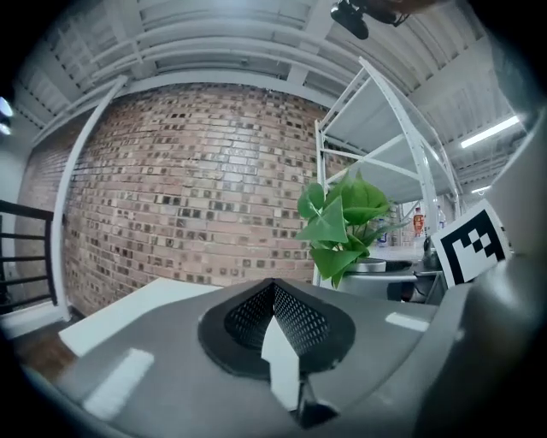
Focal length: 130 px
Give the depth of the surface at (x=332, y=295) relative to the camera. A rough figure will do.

~7 centimetres

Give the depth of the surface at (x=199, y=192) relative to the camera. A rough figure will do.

~67 centimetres

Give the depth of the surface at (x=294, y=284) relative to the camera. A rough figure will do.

~10 centimetres

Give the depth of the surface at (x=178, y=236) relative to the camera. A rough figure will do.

~62 centimetres

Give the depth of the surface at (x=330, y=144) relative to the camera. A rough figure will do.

~94 centimetres

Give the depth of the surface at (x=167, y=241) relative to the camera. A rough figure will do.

~60 centimetres

